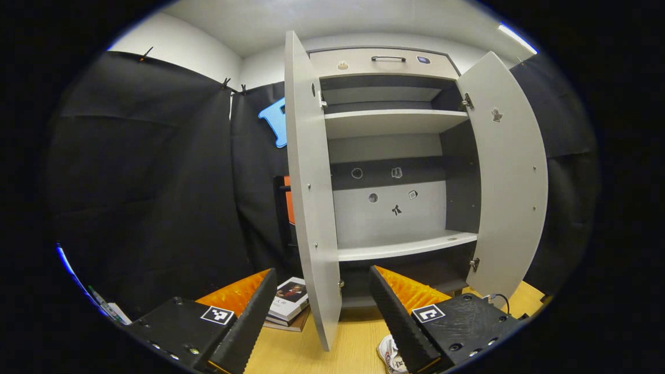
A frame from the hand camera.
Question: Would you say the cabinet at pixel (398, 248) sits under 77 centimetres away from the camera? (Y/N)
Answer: Y.

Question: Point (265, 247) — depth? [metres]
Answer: ~0.902 metres.

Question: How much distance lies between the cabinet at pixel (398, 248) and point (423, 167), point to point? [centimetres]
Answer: ~39.6 centimetres.

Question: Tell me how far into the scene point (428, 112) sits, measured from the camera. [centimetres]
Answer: ~42.9 centimetres.

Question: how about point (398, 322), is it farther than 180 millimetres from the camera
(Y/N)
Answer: N.

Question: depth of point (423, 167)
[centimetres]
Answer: ~68.1 centimetres.

